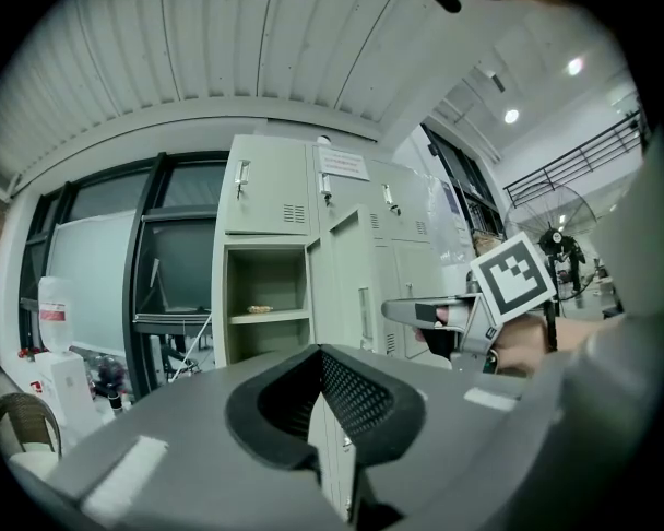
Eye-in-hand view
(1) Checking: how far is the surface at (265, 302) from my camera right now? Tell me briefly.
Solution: The surface at (265, 302) is at a depth of 72.1cm.
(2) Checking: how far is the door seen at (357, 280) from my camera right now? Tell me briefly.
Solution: The door seen at (357, 280) is at a depth of 28.8cm.
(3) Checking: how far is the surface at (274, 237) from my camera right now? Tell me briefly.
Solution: The surface at (274, 237) is at a depth of 47.0cm.
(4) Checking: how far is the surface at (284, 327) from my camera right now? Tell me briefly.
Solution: The surface at (284, 327) is at a depth of 75.3cm.
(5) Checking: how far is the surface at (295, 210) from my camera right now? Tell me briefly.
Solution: The surface at (295, 210) is at a depth of 50.8cm.
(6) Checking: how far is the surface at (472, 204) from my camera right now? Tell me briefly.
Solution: The surface at (472, 204) is at a depth of 265.8cm.
